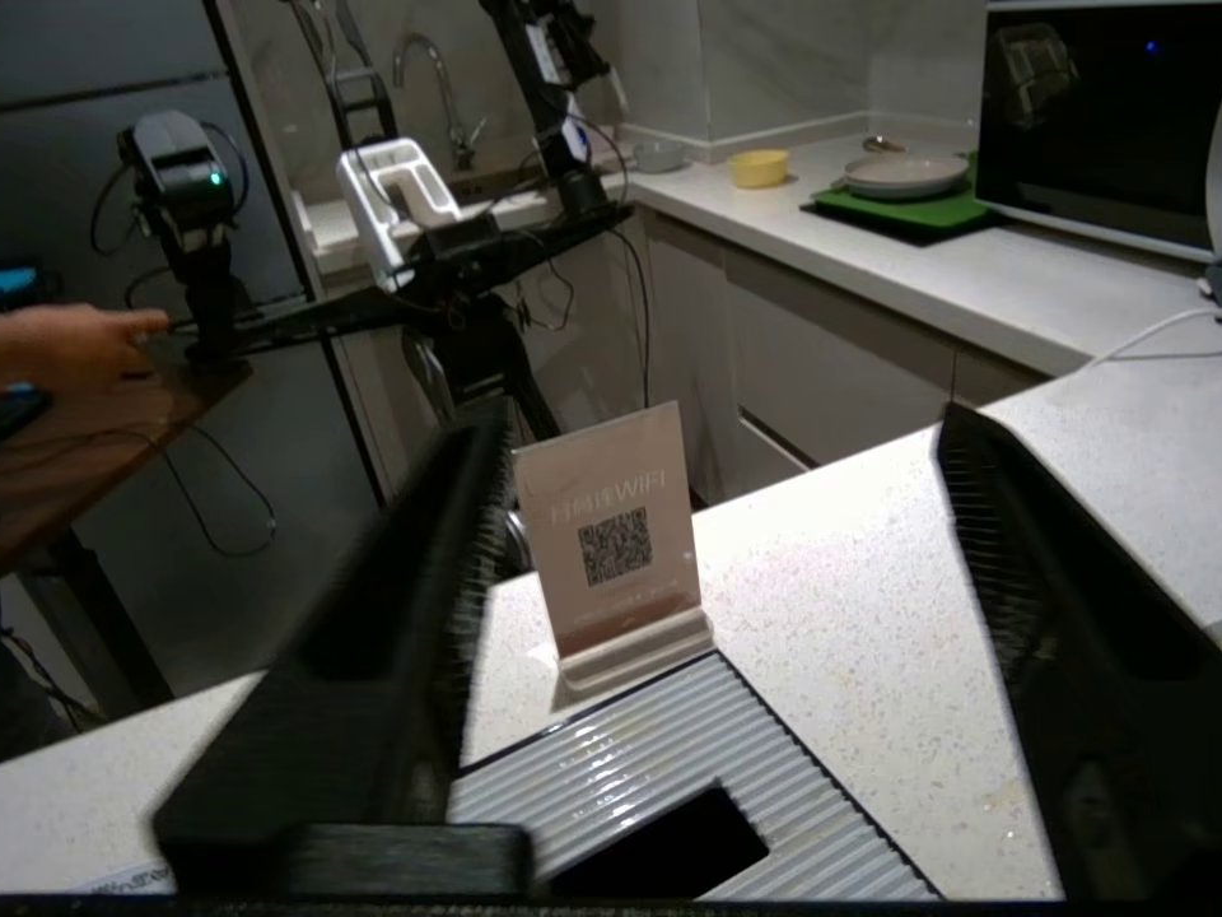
Prompt: Please work out how wide the small card at (601, 479) is. Use m.
Response: 0.099

